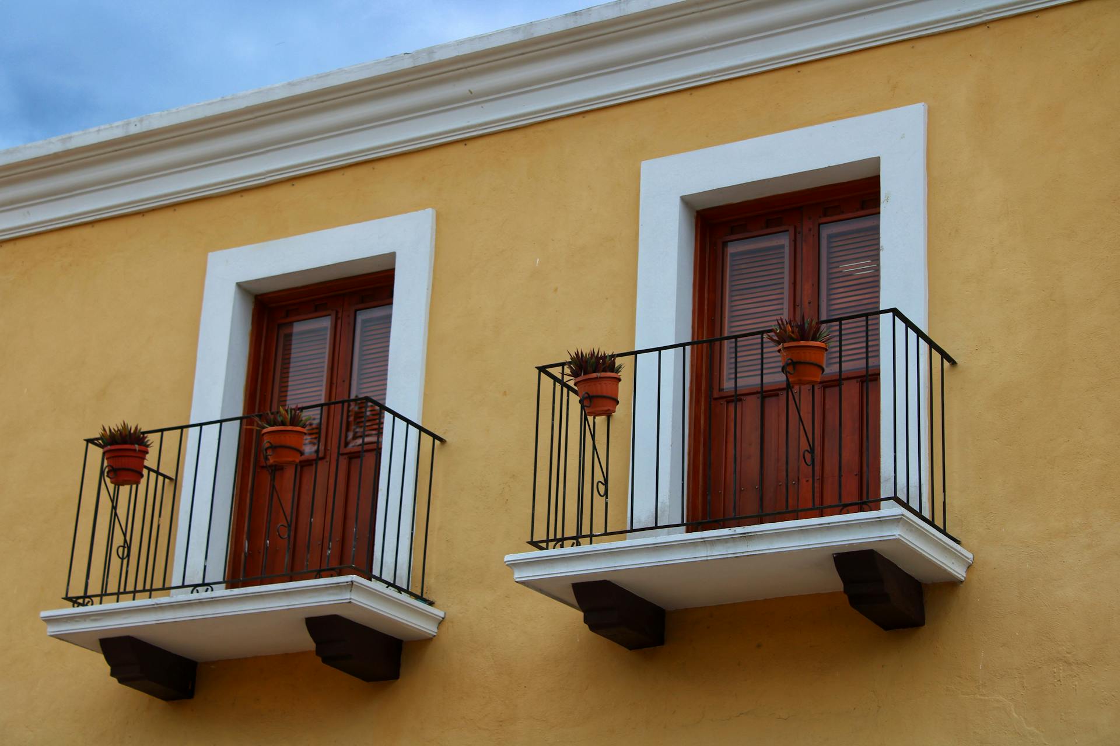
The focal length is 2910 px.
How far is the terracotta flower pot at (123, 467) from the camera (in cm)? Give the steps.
Opposite edges: (102, 450), (148, 450)
Physical size ≈ 25.4 cm
Size in pixels = 148 - 102 = 46 px
Depth = focal length × physical size / size in pixels = 2910 × 25.4 / 46 = 1606.8 cm
